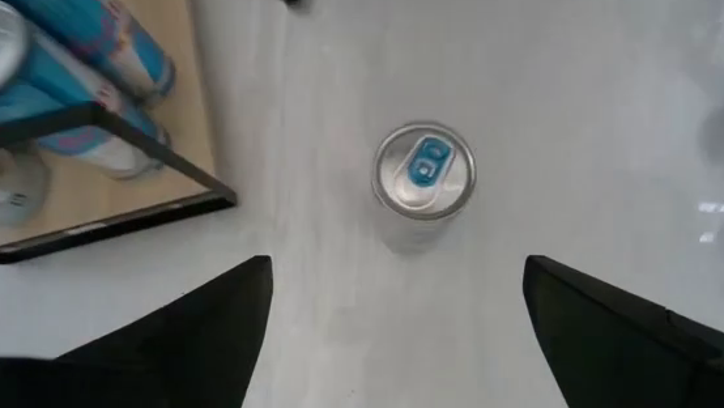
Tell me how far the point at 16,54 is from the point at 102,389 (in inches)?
8.01

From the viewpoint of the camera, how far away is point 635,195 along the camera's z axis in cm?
32.8

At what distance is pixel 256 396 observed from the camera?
31.2cm

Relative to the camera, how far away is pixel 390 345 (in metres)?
0.315

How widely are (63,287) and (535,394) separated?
374 millimetres

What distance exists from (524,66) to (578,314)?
1.052ft

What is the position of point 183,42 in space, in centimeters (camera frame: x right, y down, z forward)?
(-14.2, -12.8, 33.0)

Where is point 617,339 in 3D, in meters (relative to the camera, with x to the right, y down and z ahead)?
(0.044, 0.023, 0.073)

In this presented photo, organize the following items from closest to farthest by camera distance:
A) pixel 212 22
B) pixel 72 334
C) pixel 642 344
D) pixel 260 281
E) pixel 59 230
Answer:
pixel 642 344, pixel 260 281, pixel 59 230, pixel 72 334, pixel 212 22

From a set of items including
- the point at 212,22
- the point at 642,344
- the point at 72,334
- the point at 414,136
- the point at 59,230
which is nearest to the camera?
the point at 642,344

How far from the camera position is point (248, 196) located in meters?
0.345

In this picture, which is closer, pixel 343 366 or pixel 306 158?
pixel 343 366

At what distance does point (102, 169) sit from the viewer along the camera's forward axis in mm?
279

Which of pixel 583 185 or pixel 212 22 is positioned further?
pixel 212 22

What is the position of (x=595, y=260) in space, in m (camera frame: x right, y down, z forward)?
(0.175, 0.043, 0.319)

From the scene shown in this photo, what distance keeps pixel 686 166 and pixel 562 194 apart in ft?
0.326

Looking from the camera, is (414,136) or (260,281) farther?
(414,136)

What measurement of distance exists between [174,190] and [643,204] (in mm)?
354

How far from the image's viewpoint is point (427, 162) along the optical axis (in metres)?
0.203

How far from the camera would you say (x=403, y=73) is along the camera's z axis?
361mm

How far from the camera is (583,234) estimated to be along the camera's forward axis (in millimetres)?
324

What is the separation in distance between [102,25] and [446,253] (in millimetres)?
272

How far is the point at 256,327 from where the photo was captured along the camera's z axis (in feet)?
0.311
